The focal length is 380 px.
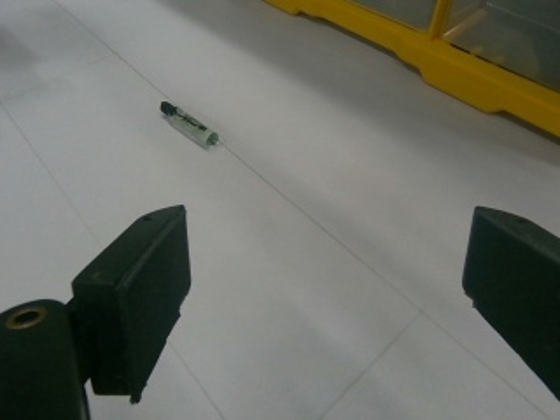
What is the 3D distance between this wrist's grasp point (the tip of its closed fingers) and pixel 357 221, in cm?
9.8

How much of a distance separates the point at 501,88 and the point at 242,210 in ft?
0.572

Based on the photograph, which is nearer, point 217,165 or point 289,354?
point 289,354

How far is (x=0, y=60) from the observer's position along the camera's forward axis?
316 millimetres

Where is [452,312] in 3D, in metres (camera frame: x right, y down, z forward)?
(0.079, 0.047, 0.172)

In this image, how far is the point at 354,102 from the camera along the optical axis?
264 mm

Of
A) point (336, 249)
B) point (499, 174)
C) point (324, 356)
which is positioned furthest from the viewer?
point (499, 174)

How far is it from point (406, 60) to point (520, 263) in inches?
9.13

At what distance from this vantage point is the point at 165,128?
259 mm

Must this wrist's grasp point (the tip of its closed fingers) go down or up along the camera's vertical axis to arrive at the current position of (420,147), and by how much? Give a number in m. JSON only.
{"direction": "up", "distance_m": 0.045}

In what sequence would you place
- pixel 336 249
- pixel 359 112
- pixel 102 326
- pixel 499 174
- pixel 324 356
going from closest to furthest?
pixel 102 326
pixel 324 356
pixel 336 249
pixel 499 174
pixel 359 112

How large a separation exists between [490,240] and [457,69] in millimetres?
196

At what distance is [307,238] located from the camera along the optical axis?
202 millimetres

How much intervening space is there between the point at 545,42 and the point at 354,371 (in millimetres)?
209

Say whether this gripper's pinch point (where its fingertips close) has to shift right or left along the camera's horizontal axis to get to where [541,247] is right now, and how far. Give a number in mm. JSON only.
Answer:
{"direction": "right", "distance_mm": 40}

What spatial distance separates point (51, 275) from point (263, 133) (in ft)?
0.476

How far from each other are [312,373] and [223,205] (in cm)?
10.3

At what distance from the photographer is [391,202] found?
211 mm

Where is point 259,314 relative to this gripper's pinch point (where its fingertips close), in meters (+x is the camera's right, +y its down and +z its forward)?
(-0.022, 0.043, 0.068)

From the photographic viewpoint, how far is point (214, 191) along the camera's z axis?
225 millimetres

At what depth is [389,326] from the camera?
0.561ft

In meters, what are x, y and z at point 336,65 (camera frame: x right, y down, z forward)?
(0.044, -0.111, 0.291)

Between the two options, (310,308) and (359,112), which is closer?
(310,308)

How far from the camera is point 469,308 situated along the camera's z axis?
17.3 centimetres

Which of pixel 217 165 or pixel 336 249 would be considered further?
pixel 217 165

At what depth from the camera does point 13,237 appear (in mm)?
211

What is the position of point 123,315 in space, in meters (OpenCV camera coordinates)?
(-0.027, 0.018, 0.066)
